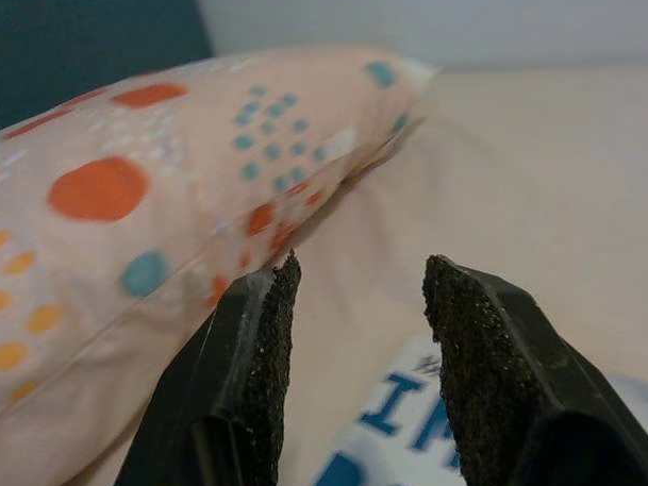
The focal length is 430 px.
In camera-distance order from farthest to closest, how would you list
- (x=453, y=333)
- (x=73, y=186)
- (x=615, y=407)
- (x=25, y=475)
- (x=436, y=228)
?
1. (x=436, y=228)
2. (x=73, y=186)
3. (x=25, y=475)
4. (x=453, y=333)
5. (x=615, y=407)

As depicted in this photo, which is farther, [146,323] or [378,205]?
[378,205]

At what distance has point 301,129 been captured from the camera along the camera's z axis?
38.0cm

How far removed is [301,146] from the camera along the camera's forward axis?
1.233 feet

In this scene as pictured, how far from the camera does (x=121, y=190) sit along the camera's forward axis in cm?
27.8

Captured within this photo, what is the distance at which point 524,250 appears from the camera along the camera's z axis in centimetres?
36.4

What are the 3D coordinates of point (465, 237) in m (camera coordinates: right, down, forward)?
(0.128, -0.005, 0.392)

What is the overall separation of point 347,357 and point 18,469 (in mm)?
195

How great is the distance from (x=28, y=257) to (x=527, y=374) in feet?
0.861

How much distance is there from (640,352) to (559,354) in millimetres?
260

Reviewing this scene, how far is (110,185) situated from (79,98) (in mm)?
197

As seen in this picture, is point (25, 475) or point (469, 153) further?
point (469, 153)

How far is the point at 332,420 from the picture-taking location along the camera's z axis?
0.877ft

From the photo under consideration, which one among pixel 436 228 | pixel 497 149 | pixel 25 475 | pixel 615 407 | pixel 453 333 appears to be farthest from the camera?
pixel 497 149

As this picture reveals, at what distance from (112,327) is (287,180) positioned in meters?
0.177

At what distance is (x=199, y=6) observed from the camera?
88.4 centimetres

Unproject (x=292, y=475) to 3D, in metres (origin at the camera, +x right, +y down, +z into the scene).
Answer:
(-0.018, 0.132, 0.244)

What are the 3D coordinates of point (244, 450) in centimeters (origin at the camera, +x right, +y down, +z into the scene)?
(-1.2, 3.0, 6.3)

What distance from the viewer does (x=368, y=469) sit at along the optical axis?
23.8cm

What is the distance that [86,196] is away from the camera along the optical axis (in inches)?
10.66

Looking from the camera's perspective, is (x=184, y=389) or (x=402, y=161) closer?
(x=184, y=389)

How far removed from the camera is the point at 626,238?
354 mm
